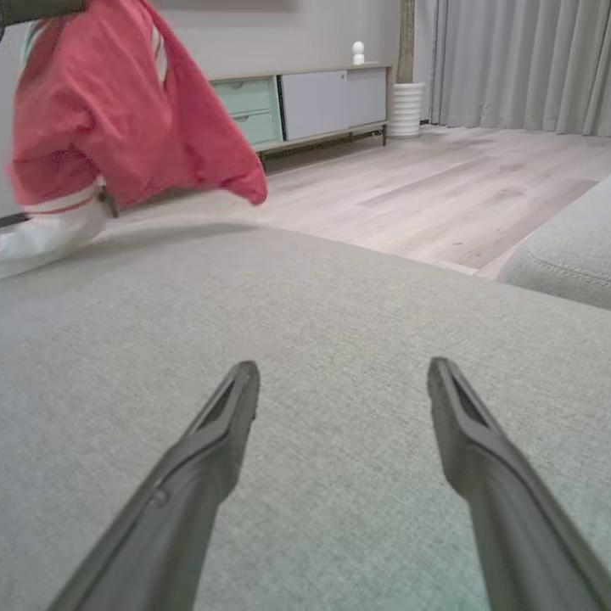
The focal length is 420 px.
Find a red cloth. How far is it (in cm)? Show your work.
Position in the image: (127, 128)
Endpoints: (14, 103), (221, 103)
Span in pixels = 221 - 14 = 207 px
True span ≈ 17.9 cm
Depth = focal length · true span / span in pixels = 420 · 17.9 / 207 = 36.3 cm
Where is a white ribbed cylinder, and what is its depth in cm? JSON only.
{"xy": [402, 128], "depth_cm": 307.5}
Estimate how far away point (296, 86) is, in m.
2.207
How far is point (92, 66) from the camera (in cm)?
34.5
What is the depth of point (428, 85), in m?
3.494
